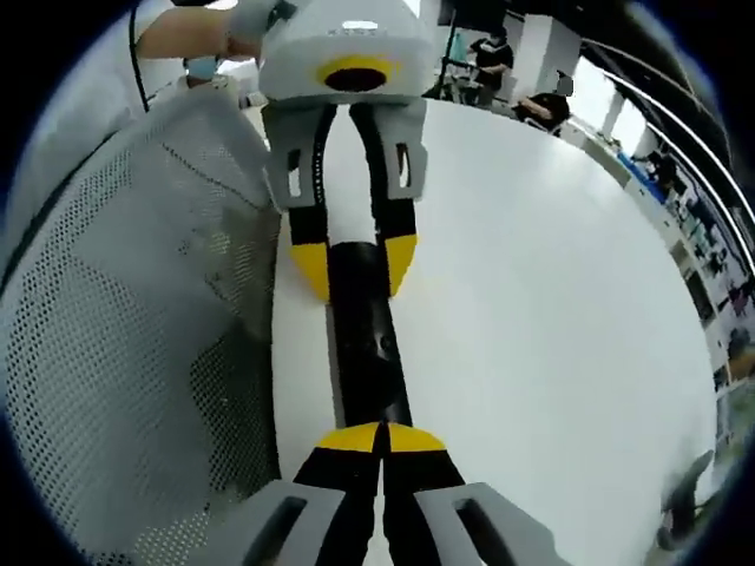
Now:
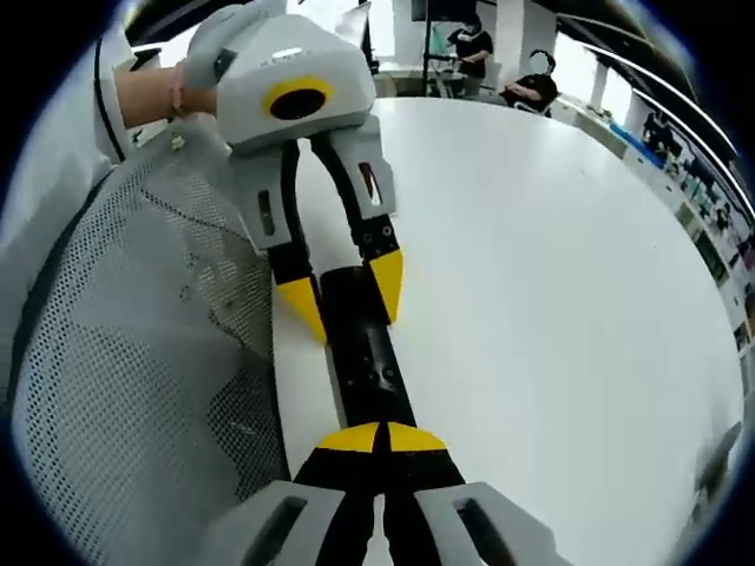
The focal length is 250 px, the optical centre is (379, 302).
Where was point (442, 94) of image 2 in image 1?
[455, 100]
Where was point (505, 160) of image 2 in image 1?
[513, 171]
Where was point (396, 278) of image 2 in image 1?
[406, 260]
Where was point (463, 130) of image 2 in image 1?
[475, 136]
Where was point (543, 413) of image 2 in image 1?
[532, 404]
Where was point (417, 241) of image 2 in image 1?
[425, 228]
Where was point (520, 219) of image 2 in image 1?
[522, 226]
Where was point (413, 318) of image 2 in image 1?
[417, 298]
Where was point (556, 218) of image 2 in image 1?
[555, 230]
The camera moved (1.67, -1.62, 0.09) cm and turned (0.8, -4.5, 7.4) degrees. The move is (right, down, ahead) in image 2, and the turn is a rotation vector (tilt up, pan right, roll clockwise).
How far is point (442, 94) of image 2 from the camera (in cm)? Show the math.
In image 1: (455, 100)
Lens distortion: too large to triangulate
Depth by eye ≈ 142.7 cm
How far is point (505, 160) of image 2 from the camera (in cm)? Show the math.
In image 1: (513, 171)
Lens distortion: too large to triangulate
Depth by eye ≈ 31.3 cm
